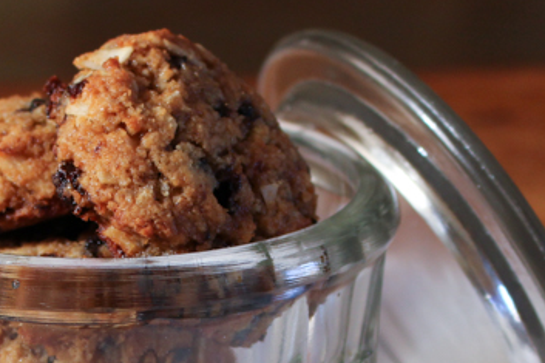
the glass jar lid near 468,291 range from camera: 16.8 inches
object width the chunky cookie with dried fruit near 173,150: 2.2 inches
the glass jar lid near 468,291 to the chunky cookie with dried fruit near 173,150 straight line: 4.2 inches
